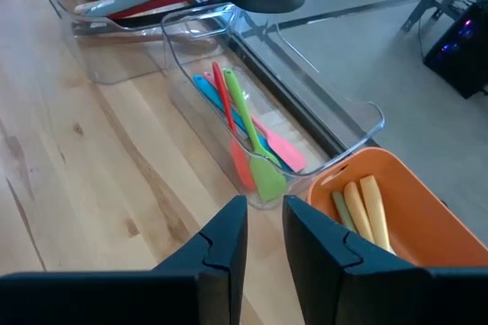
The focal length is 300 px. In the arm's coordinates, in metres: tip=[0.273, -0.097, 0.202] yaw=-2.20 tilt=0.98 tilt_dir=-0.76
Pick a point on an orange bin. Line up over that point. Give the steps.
Orange bin: pixel (407, 199)
Going straight down, the gripper lands at: (212, 305)
Gap right in the image: about 0.220 m
Gap up in the image: about 0.113 m
Image right, in the arm's axes = (cos(yaw), sin(yaw)) = (cos(-2.20), sin(-2.20)) = (-0.589, -0.808)
Image up, in the arm's axes = (-sin(yaw), cos(yaw)) = (0.808, -0.589)
Move = gap right * image right + gap up * image up = 0.220 * (-0.589, -0.808) + 0.113 * (0.808, -0.589) = (-0.038, -0.244) m
Goal = tip + move = (0.273, -0.097) + (-0.038, -0.244) = (0.235, -0.341) m
Length of the move = sqrt((-0.038)^2 + (-0.244)^2) = 0.247 m
Lined up before moving (within 0.02 m)? 0.247 >= 0.02, so no
